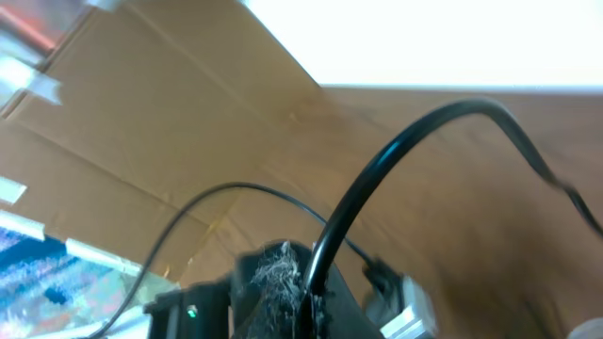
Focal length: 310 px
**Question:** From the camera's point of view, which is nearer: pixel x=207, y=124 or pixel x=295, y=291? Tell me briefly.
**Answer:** Should be pixel x=295, y=291.

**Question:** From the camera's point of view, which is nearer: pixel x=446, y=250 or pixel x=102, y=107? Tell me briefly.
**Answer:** Should be pixel x=446, y=250.

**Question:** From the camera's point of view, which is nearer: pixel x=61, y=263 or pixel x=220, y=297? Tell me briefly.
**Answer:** Should be pixel x=220, y=297.

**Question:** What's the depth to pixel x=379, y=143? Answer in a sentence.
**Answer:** The depth is 71.2 centimetres.

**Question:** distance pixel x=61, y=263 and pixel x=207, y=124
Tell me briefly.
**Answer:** About 51.6 centimetres apart.

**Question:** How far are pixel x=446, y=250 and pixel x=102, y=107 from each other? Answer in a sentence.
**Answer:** It comes to 80.7 centimetres.

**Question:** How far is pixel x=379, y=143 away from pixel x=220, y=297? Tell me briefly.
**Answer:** Somewhere around 52.1 centimetres.

